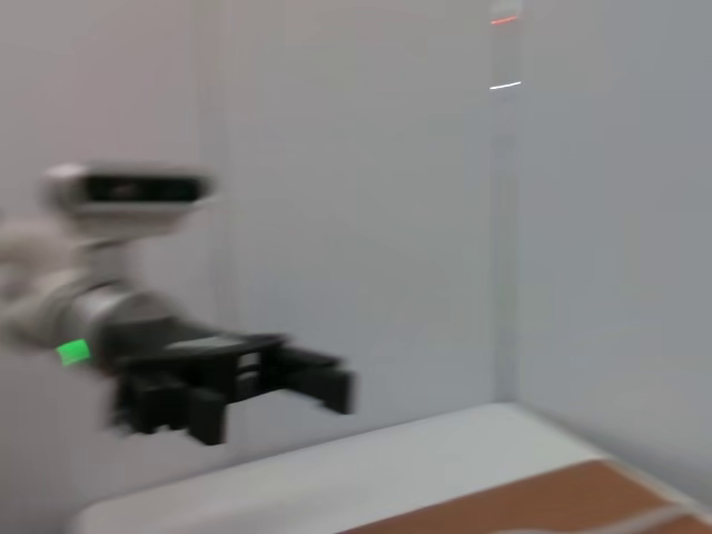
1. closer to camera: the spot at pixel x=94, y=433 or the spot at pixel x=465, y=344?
The spot at pixel x=94, y=433
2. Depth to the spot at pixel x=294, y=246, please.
814 mm
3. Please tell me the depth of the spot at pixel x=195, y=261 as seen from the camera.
775 mm
